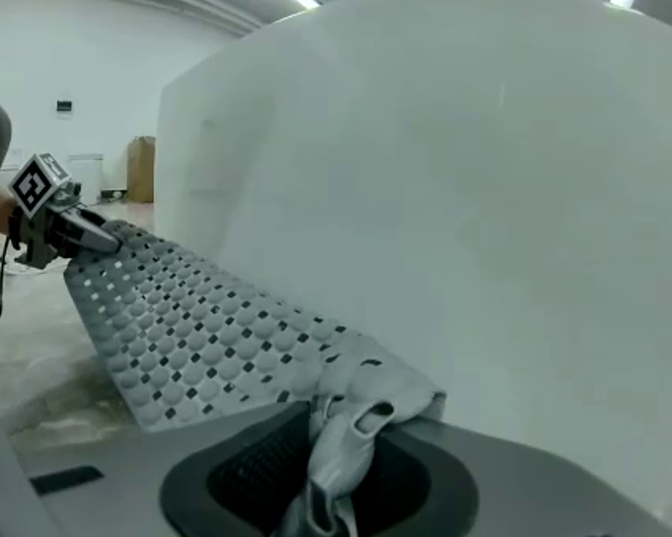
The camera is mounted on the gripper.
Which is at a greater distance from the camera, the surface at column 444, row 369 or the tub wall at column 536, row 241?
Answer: surface at column 444, row 369
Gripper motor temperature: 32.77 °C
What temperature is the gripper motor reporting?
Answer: The gripper motor is reporting 32.77 °C.
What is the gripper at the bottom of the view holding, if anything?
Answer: It is holding the bunched-up end of a grey, bumpy mat with holes in it.
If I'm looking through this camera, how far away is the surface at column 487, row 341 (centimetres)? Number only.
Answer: 22.3
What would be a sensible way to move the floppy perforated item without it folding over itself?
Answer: Hold it at both ends and keep it gently stretched while moving it slowly.
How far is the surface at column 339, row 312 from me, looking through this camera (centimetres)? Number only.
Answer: 33.1
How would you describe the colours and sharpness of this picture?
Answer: The picture looks muted with a slight greenish tint, and it is a bit soft rather than crisp.
